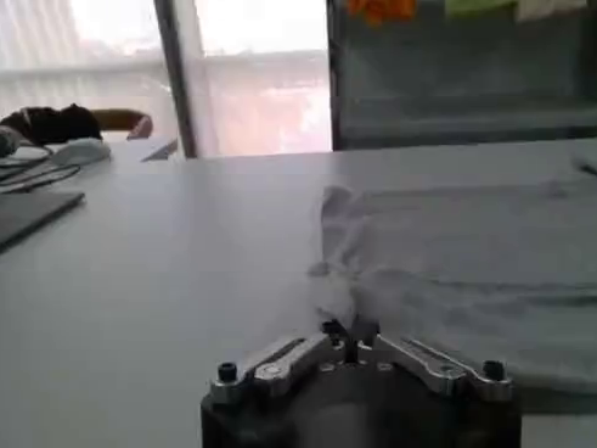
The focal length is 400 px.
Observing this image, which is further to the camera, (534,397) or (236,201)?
(236,201)

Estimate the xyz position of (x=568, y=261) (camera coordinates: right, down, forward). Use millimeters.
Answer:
(218, 30, 309)

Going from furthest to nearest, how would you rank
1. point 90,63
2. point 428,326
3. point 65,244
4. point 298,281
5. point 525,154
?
point 90,63 > point 525,154 > point 65,244 > point 298,281 > point 428,326

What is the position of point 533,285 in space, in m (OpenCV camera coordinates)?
(0.171, 0.045, 0.281)

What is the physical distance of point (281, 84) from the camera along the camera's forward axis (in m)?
1.765

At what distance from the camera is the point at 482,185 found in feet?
1.630

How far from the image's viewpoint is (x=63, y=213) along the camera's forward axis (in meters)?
0.530

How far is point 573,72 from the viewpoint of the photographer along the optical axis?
1.434m

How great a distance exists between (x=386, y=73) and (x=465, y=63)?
0.294 m

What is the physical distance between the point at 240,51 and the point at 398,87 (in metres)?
0.702

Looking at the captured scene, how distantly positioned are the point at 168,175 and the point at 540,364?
578 mm

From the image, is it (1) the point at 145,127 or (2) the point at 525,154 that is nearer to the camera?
(2) the point at 525,154

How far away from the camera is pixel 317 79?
1.729m

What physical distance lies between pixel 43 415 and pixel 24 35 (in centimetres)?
216.6

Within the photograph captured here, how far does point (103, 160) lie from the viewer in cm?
78.5

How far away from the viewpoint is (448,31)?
1422mm

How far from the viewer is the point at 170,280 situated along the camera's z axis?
35.4cm

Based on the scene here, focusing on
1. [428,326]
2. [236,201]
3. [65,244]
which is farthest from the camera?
[236,201]

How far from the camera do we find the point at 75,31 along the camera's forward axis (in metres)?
1.827

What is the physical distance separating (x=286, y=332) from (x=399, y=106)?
129.3 cm

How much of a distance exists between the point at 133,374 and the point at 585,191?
0.499 m

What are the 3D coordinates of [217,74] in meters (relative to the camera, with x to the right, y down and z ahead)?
(-0.357, -0.656, 1.798)

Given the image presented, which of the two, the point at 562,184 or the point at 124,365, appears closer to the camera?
the point at 124,365
